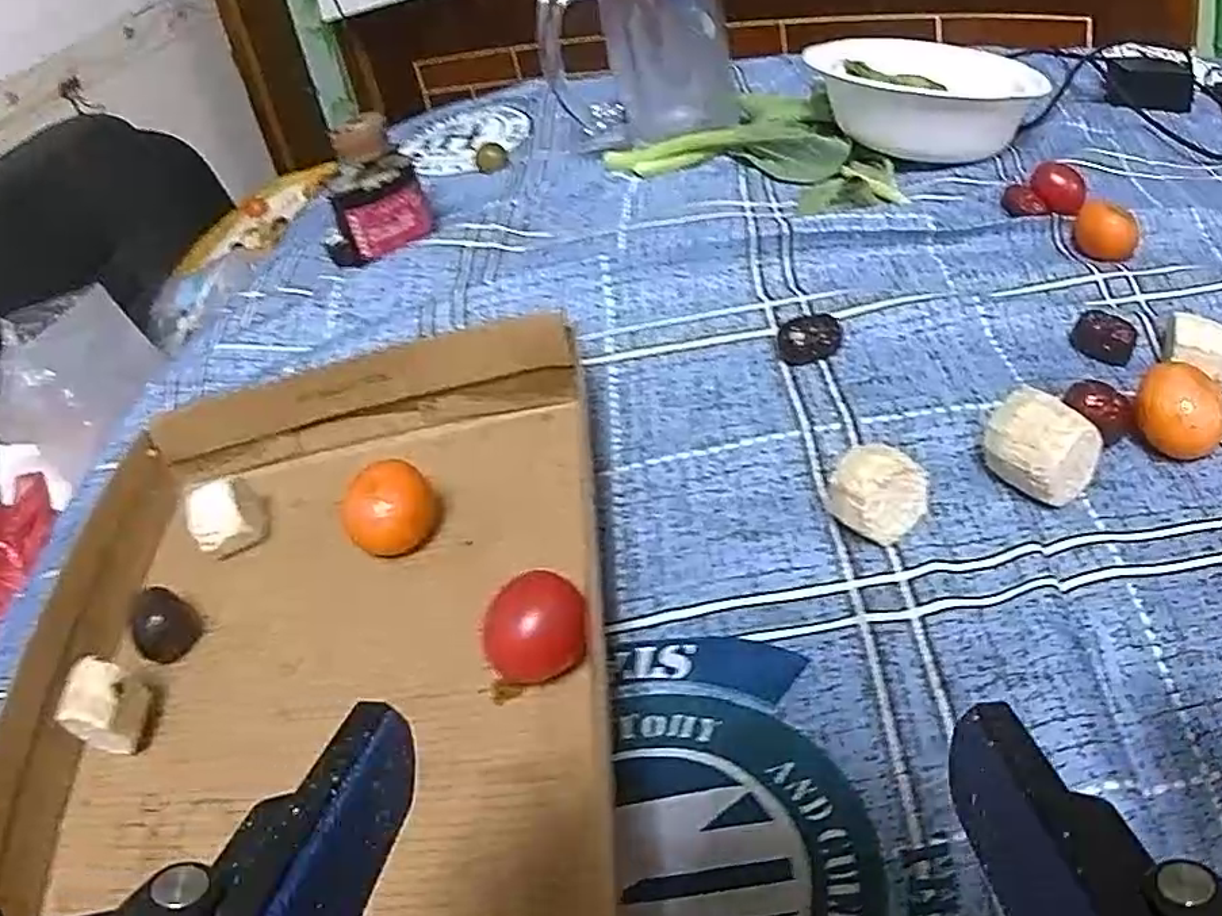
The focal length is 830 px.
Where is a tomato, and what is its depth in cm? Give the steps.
Position in the image: (536, 627)
Endpoints: (524, 572), (545, 684)
Size in the image = √((545 - 524)² + (684 - 572)²) = 114 px
True size ≈ 3.1 cm
Depth = focal length · true size / size in the image = 830 · 3.1 / 114 = 22.6 cm
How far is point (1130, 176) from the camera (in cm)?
41.9
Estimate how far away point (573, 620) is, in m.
0.22
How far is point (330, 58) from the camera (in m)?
1.30
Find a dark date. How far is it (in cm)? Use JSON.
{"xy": [164, 623], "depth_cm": 24.7}
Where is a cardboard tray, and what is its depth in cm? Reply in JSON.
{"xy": [445, 877], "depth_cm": 18.9}
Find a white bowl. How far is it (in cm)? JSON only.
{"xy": [926, 99], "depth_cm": 40.3}
